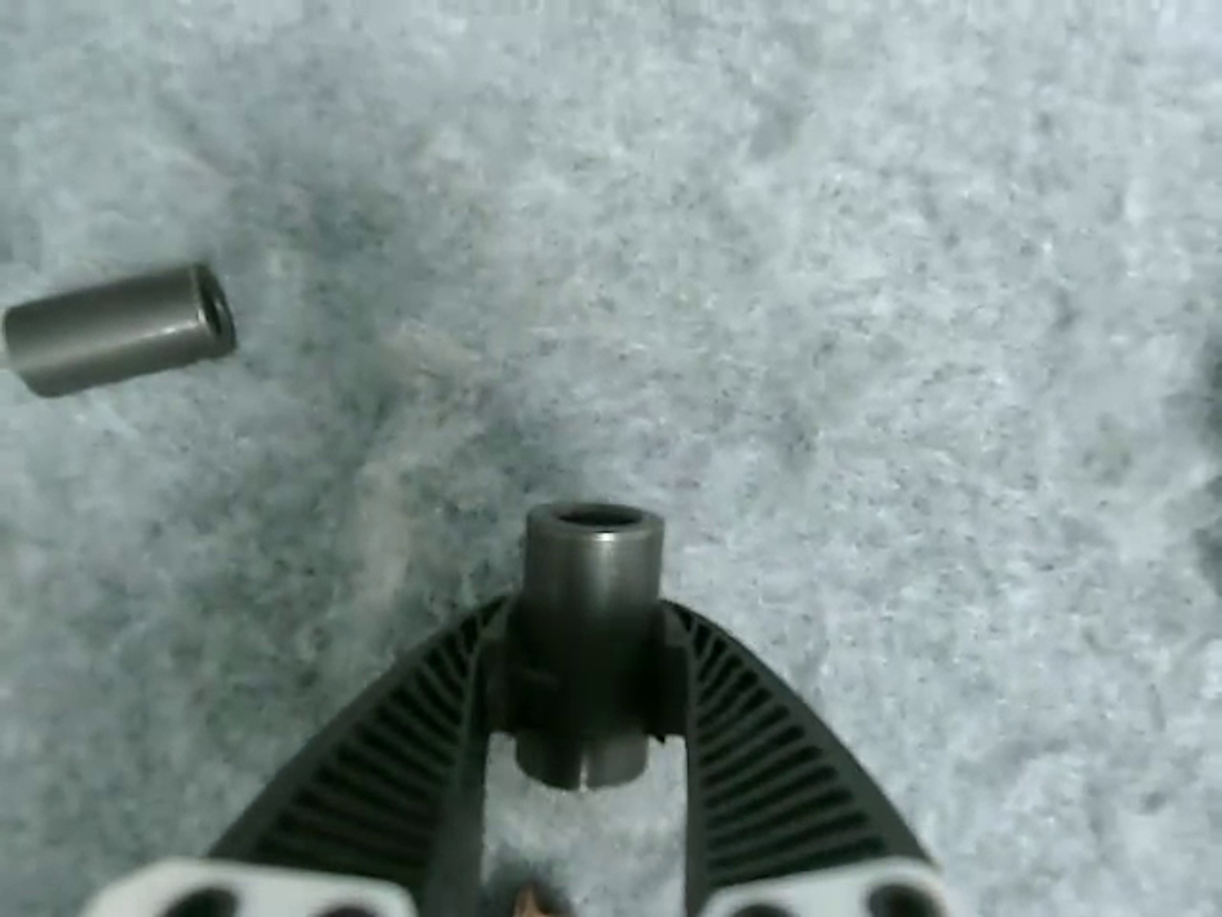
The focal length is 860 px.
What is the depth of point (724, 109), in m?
0.189
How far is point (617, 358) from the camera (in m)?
0.168
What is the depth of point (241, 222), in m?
0.173
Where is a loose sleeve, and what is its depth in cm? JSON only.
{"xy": [115, 325], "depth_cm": 15.2}
